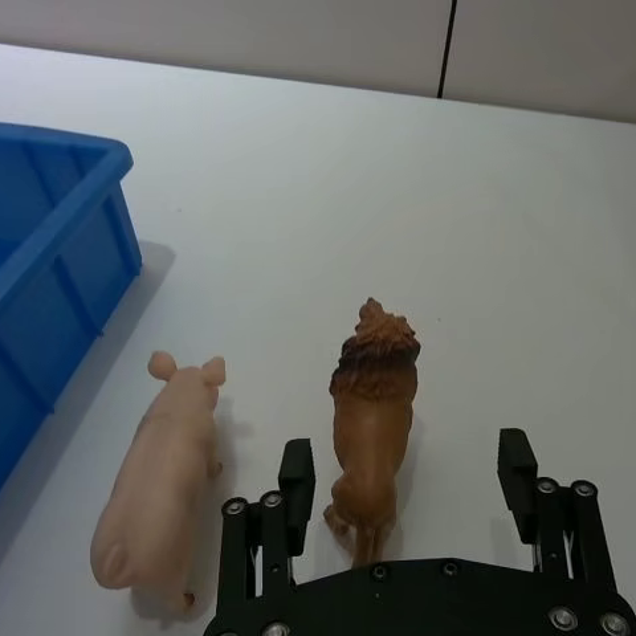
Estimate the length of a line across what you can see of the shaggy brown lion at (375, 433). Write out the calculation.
True size ≈ 2.7 cm
Edge pixels: (333, 428), (409, 438)
Apparent size = √((409 − 333)² + (438 − 428)²) = 77 px
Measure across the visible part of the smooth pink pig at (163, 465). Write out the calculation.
True size ≈ 8.1 cm
Edge pixels: (138, 591), (184, 367)
Apparent size = √((184 − 138)² + (591 − 367)²) = 229 px
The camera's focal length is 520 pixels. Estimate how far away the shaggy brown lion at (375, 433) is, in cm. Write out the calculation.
Distance = focal length × true size ÷ apparent size = 520 × 2.7 ÷ 77 = 18.2 cm
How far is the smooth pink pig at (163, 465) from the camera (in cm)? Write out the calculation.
Distance = focal length × true size ÷ apparent size = 520 × 8.1 ÷ 229 = 18.4 cm
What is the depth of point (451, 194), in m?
0.399
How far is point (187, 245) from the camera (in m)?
0.329
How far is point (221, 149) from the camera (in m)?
0.407
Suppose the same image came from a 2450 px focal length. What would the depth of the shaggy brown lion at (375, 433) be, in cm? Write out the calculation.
Distance = focal length × true size ÷ apparent size = 2450 × 2.7 ÷ 77 = 85.9 cm
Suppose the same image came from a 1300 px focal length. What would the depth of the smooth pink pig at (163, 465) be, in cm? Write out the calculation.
Distance = focal length × true size ÷ apparent size = 1300 × 8.1 ÷ 229 = 46.0 cm
